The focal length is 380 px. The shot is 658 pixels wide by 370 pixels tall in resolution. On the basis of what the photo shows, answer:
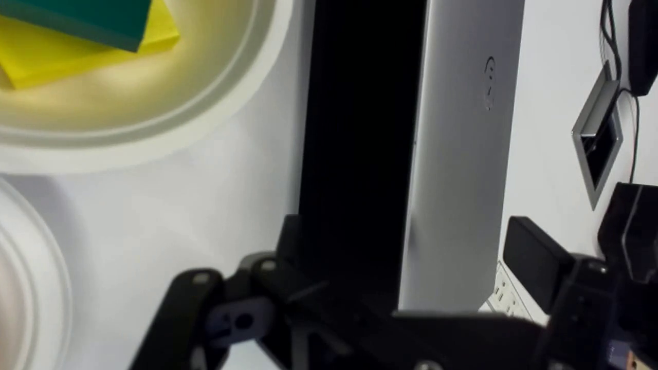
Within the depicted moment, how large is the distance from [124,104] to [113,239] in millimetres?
65

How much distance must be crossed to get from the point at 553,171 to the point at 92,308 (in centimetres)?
51.3

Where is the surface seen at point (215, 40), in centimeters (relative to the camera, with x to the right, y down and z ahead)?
(-5.6, -7.0, 18.2)

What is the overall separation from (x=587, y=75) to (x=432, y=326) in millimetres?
578

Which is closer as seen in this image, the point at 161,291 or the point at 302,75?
the point at 161,291

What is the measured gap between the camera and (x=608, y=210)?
633 millimetres

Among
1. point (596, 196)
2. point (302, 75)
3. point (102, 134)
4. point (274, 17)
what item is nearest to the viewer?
point (102, 134)

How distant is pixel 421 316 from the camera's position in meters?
0.098

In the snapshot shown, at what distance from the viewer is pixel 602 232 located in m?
0.616

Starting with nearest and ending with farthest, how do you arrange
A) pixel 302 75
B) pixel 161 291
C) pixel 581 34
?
pixel 161 291, pixel 302 75, pixel 581 34

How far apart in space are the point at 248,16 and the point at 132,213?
4.34 inches

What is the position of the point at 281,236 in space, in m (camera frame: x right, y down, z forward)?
(-0.018, 0.018, 0.136)

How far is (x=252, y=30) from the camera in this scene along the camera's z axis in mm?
173

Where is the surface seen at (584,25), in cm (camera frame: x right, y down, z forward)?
(33.7, -21.5, 50.5)

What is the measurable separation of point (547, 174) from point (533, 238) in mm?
397

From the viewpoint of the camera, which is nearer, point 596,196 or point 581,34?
point 581,34

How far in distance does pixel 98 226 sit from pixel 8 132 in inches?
2.60

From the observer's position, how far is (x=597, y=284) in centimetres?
10.5

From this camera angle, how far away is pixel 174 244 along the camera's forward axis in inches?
7.88

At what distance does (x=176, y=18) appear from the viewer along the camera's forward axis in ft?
0.614

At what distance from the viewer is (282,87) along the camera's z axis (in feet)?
0.757

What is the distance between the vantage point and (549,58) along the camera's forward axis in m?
0.450

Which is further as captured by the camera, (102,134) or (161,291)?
(161,291)
